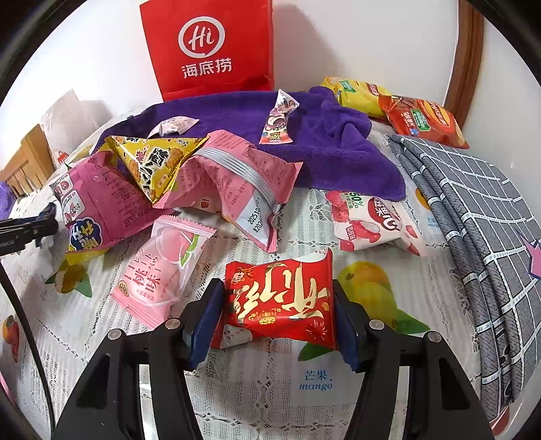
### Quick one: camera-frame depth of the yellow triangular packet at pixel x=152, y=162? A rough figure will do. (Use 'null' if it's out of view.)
13 centimeters

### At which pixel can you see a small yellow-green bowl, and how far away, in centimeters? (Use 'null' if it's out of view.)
null

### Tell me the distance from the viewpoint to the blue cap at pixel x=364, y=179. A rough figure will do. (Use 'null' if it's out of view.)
null

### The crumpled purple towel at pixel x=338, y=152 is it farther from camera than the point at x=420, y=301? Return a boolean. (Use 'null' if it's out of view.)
true

